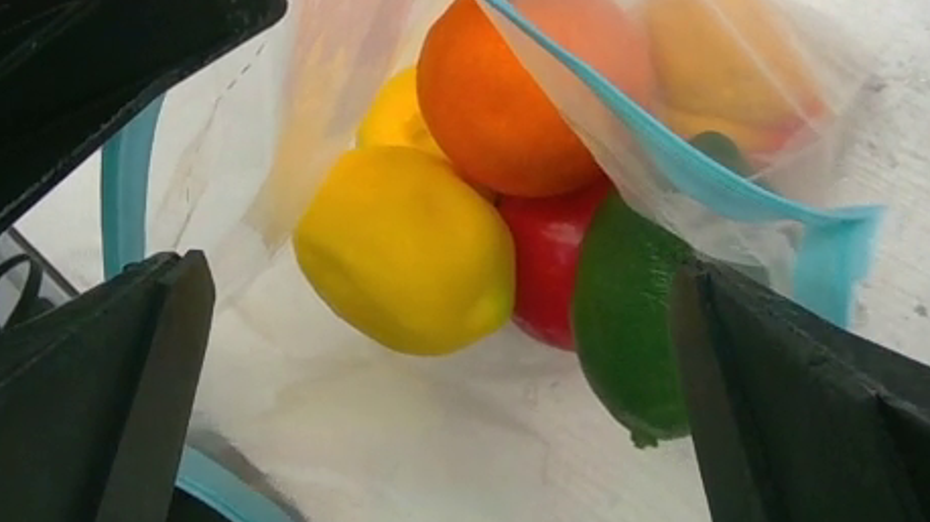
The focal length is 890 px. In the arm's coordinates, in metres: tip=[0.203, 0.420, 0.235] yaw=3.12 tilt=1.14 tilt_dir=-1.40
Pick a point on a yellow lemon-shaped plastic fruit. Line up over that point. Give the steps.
Yellow lemon-shaped plastic fruit: pixel (405, 248)
Going straight down, the gripper lands at: (599, 311)
Gap right in the picture ≈ -0.059 m
Gap up in the picture ≈ 0.020 m
Picture right, in the arm's axes = (cos(yaw), sin(yaw)) = (cos(3.12), sin(3.12)) = (-1.000, 0.022)
Picture up, in the arm's axes = (-sin(yaw), cos(yaw)) = (-0.022, -1.000)
Move = gap right × picture right + gap up × picture up = -0.059 × (-1.000, 0.022) + 0.020 × (-0.022, -1.000) = (0.059, -0.021) m
Target = tip + move = (0.203, 0.420) + (0.059, -0.021) = (0.262, 0.399) m
Length of the move = √(0.059² + (-0.021)²) = 0.063 m
Lined up before moving (within 0.02 m)? 0.063 ≥ 0.02, so no
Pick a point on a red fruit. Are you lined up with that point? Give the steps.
Red fruit: pixel (547, 222)
Going straight down, the gripper lands at: (599, 311)
Gap right in the picture ≈ -0.021 m
Gap up in the picture ≈ 0.030 m
Picture right, in the arm's axes = (cos(yaw), sin(yaw)) = (cos(3.12), sin(3.12)) = (-1.000, 0.022)
Picture up, in the arm's axes = (-sin(yaw), cos(yaw)) = (-0.022, -1.000)
Move = gap right × picture right + gap up × picture up = -0.021 × (-1.000, 0.022) + 0.030 × (-0.022, -1.000) = (0.020, -0.030) m
Target = tip + move = (0.203, 0.420) + (0.020, -0.030) = (0.223, 0.390) m
Length of the move = √(0.020² + (-0.030)²) = 0.036 m
Lined up (within 0.02 m)? 0.036 ≥ 0.02, so no
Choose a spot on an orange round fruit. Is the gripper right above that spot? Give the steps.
Orange round fruit: pixel (506, 137)
Going straight down, the gripper lands at: (599, 311)
Gap right in the picture ≈ -0.025 m
Gap up in the picture ≈ 0.051 m
Picture right, in the arm's axes = (cos(yaw), sin(yaw)) = (cos(3.12), sin(3.12)) = (-1.000, 0.022)
Picture up, in the arm's axes = (-sin(yaw), cos(yaw)) = (-0.022, -1.000)
Move = gap right × picture right + gap up × picture up = -0.025 × (-1.000, 0.022) + 0.051 × (-0.022, -1.000) = (0.024, -0.052) m
Target = tip + move = (0.203, 0.420) + (0.024, -0.052) = (0.227, 0.368) m
Length of the move = √(0.024² + (-0.052)²) = 0.057 m
Lined up (within 0.02 m)? 0.057 ≥ 0.02, so no
